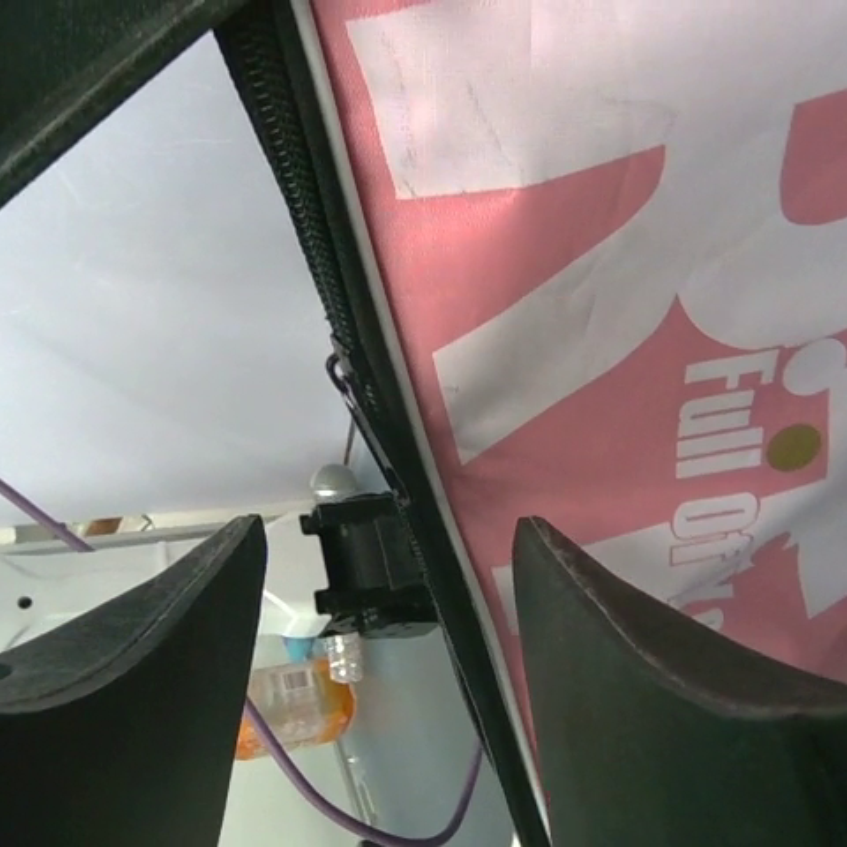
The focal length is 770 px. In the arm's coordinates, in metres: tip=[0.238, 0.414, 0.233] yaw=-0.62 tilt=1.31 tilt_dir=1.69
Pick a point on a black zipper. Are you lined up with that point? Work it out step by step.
Black zipper: pixel (288, 87)
Going straight down, the gripper lands at: (622, 514)
Gap right in the image ~ 0.032 m (measured in the arm's xy plane; from this camera angle, the point appears left of the landing spot)
Gap up in the image ~ 0.070 m
Image right, in the arm's axes = (cos(yaw), sin(yaw)) = (cos(-0.62), sin(-0.62)) = (0.814, -0.581)
Image up, in the arm's axes = (-sin(yaw), cos(yaw)) = (0.581, 0.814)
Move = gap right * image right + gap up * image up = 0.032 * (0.814, -0.581) + 0.070 * (0.581, 0.814) = (0.067, 0.038) m
Target = tip + move = (0.238, 0.414) + (0.067, 0.038) = (0.305, 0.452) m
Length of the move = sqrt(0.067**2 + 0.038**2) = 0.077 m
Lined up (within 0.02 m)? 0.077 >= 0.02, so no
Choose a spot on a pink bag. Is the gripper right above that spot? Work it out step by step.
Pink bag: pixel (745, 219)
Going straight down, the gripper lands at: (622, 514)
Gap right in the image ~ 0.038 m
Gap up in the image ~ 0.058 m
Image right, in the arm's axes = (cos(yaw), sin(yaw)) = (cos(-0.62), sin(-0.62)) = (0.814, -0.581)
Image up, in the arm's axes = (-sin(yaw), cos(yaw)) = (0.581, 0.814)
Move = gap right * image right + gap up * image up = 0.038 * (0.814, -0.581) + 0.058 * (0.581, 0.814) = (0.065, 0.025) m
Target = tip + move = (0.238, 0.414) + (0.065, 0.025) = (0.303, 0.439) m
Length of the move = sqrt(0.065**2 + 0.025**2) = 0.070 m
Lined up (within 0.02 m)? 0.070 >= 0.02, so no
